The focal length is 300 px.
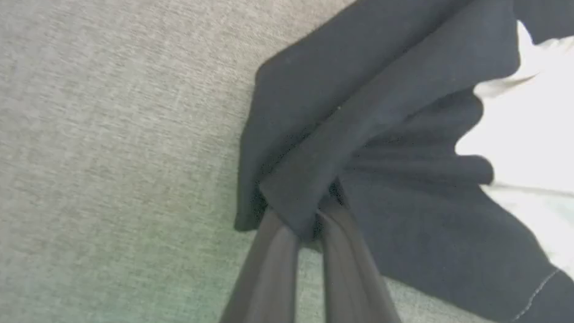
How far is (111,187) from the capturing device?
4.33 inches

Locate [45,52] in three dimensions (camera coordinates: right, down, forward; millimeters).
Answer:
(-95, -42, 114)

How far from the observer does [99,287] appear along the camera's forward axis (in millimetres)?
105

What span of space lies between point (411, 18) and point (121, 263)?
16.6 cm

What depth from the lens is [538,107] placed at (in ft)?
0.52

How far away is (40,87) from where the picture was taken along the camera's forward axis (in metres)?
0.11

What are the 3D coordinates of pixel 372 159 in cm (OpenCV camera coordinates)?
(3.8, -0.1, 13.4)

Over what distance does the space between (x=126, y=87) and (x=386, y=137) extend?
0.365 feet

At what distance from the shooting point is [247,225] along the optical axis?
11.3cm

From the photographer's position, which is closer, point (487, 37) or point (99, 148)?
point (99, 148)

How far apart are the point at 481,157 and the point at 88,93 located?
176mm

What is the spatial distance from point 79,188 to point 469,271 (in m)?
0.16

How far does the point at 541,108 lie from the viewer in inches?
6.24

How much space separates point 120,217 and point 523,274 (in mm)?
175

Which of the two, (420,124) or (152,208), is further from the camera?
(420,124)

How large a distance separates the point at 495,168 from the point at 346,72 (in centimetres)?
8.9

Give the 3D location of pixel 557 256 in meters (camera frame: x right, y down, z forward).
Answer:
(0.134, 0.048, 0.144)

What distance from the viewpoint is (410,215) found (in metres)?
0.14

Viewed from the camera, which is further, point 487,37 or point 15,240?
point 487,37

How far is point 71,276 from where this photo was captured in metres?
0.10

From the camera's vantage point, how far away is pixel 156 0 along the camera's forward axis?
0.13m
